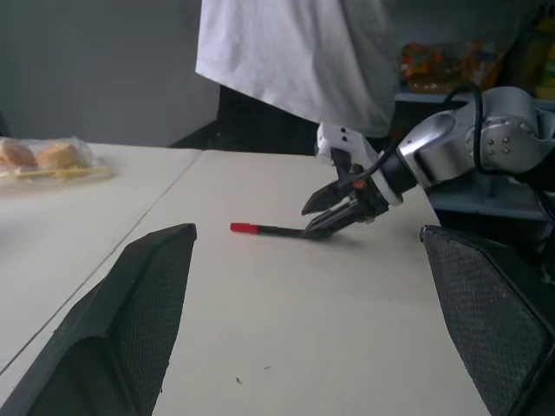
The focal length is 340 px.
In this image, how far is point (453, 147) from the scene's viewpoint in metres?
0.32

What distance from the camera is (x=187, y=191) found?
1.695 feet

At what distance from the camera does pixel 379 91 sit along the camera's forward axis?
2.496 feet

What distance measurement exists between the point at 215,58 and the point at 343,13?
0.899 feet

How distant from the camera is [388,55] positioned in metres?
0.75

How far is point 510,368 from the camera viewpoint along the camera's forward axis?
6.5 cm

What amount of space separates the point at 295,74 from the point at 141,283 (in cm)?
71.8

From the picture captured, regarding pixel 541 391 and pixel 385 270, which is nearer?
pixel 541 391

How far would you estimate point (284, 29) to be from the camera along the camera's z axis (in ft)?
2.25

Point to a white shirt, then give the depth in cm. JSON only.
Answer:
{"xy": [295, 52], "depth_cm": 69.9}

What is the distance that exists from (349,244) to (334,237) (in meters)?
0.02

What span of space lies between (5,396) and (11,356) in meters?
0.04

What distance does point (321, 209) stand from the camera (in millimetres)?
390

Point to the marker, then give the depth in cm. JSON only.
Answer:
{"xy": [273, 230], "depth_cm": 41.1}

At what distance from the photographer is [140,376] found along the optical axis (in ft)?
0.22

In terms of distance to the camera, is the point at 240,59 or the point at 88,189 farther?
the point at 240,59

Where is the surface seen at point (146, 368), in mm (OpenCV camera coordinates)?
(-27, 33, 69)

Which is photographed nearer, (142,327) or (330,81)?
(142,327)

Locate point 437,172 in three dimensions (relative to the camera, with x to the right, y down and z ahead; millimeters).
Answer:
(157, -36, 335)
